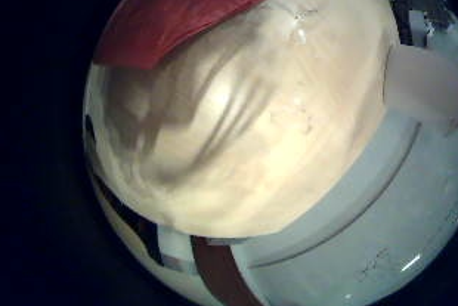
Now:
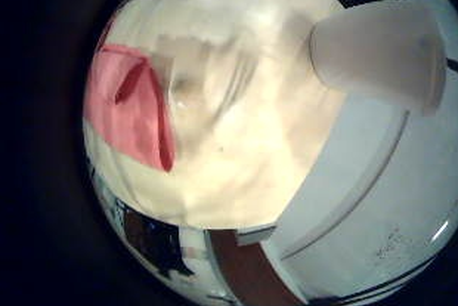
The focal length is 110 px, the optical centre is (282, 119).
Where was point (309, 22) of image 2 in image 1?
[388, 44]
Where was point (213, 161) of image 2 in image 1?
[287, 146]
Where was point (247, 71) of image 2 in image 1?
[362, 55]
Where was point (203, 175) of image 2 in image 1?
[257, 166]
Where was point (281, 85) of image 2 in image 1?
[370, 82]
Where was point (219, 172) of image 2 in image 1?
[282, 164]
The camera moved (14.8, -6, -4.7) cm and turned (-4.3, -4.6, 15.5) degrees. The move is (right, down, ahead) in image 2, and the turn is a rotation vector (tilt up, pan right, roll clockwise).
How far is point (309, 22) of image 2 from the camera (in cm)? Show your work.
Same point in image 1: (388, 44)
Lens distortion: too large to triangulate
Estimated depth ≈ 16.8 cm
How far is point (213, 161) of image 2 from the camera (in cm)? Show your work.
Same point in image 1: (287, 146)
Lens distortion: too large to triangulate
Estimated depth ≈ 17.4 cm
